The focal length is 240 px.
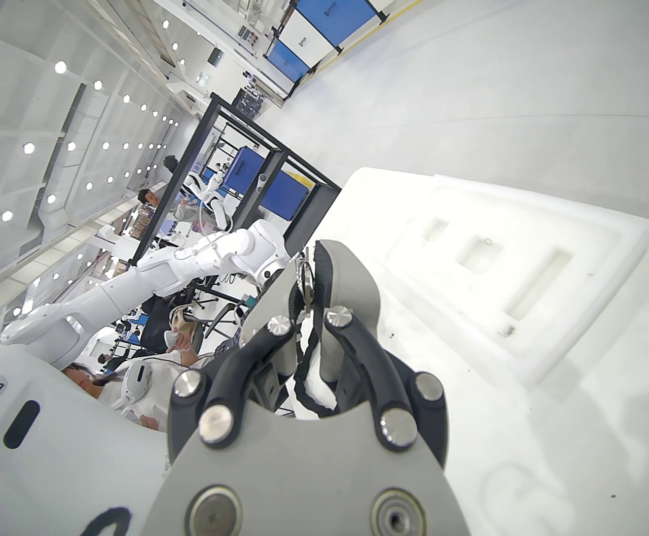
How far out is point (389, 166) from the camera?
5.627 ft

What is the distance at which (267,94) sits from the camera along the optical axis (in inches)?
206.24

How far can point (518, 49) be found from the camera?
1.185 meters

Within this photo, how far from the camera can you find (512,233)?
31.8 cm

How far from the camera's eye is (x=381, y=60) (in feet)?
8.510

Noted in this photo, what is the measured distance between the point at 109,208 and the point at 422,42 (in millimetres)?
6738

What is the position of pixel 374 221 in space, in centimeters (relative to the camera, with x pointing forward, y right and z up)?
(60.3, 14.6, 8.6)

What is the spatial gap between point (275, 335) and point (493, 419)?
34.8 cm

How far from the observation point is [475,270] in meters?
0.342

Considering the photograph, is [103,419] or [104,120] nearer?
[103,419]

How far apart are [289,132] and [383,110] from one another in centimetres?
263.2

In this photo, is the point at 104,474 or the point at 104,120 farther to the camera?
the point at 104,120

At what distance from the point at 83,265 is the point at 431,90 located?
7.143 meters

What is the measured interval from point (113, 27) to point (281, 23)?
105.62 inches

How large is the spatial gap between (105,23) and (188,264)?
216.79 inches

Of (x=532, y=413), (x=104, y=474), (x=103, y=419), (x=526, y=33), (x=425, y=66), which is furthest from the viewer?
(x=425, y=66)

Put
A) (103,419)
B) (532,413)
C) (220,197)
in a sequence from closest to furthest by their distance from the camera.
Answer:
(532,413)
(103,419)
(220,197)

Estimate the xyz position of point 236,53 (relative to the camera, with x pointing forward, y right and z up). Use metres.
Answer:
(4.381, -1.498, 3.802)

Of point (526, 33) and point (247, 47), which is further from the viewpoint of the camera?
point (247, 47)

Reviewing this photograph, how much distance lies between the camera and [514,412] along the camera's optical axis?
0.262 meters

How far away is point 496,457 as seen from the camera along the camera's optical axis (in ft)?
0.835

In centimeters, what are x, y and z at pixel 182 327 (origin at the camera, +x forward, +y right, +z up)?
(208.2, -117.2, -62.7)

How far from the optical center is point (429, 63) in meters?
1.822
